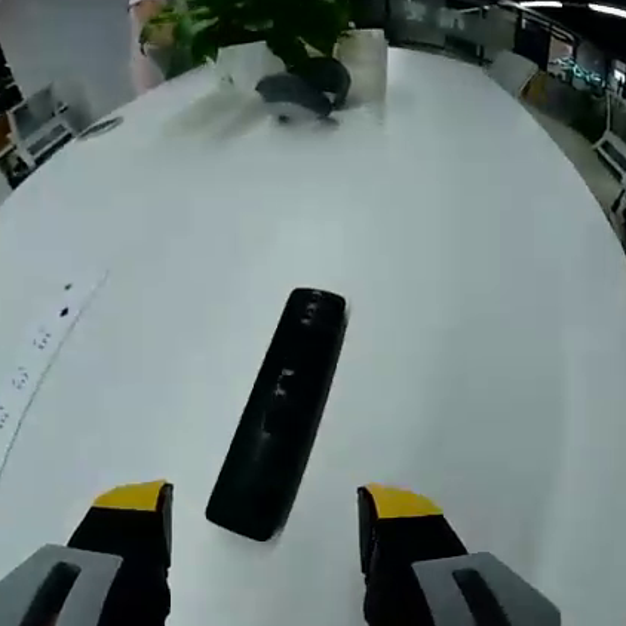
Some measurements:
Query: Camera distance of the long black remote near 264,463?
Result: Somewhere near 154 millimeters.
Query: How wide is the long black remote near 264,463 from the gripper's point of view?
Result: Close to 41 millimeters.
